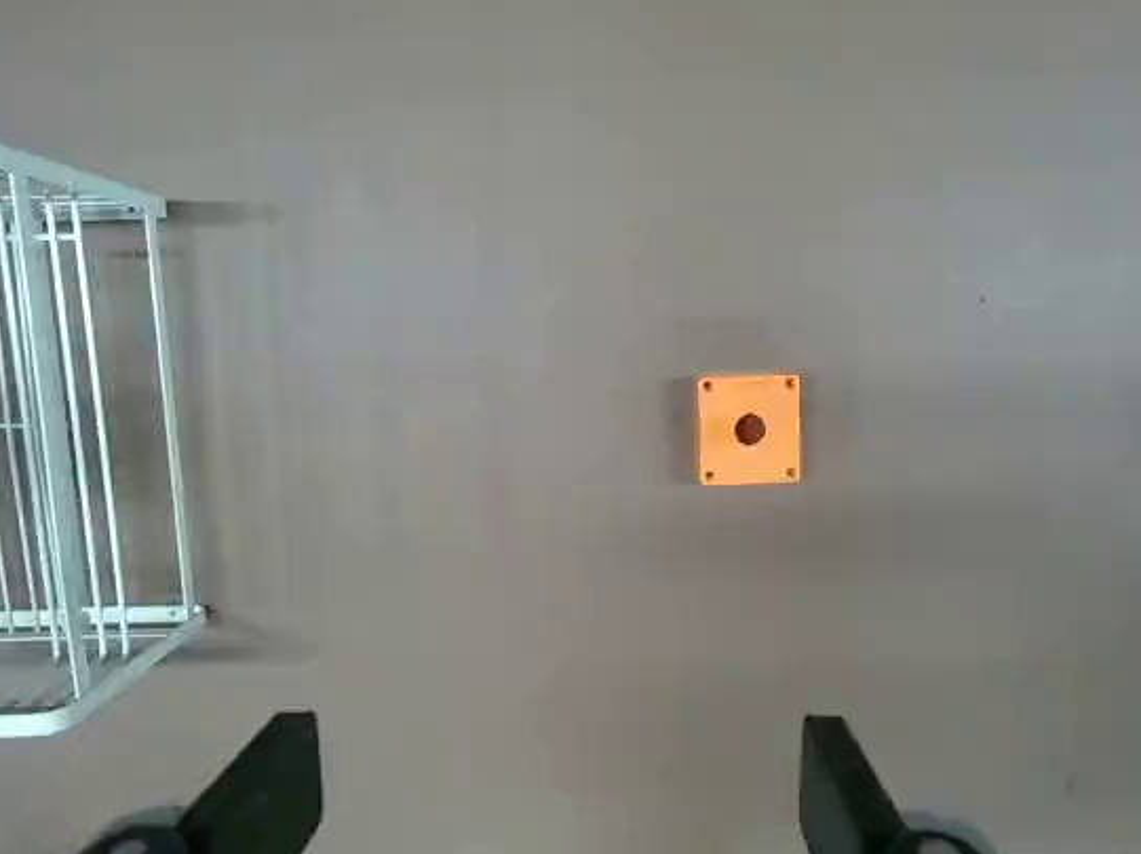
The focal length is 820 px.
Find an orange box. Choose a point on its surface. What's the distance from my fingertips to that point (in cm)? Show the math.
Where the fingertips would meet: pixel (565, 728), depth: about 15.6 cm
Orange box: pixel (747, 414), depth: about 57.7 cm
Ahead = object depth - fingertip depth = 57.7 - 15.6 = 42.1 cm
Right of the fingertips: about 10.6 cm
Down from the fingertips: about -8.5 cm
Distance = sqrt(ahead^2 + right^2 + down^2) = sqrt(42.1^2 + 10.6^2 + (-8.5)^2) = 44.2 cm
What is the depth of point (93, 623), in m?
0.602
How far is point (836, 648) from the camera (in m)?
0.634
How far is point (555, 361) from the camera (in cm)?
59.9
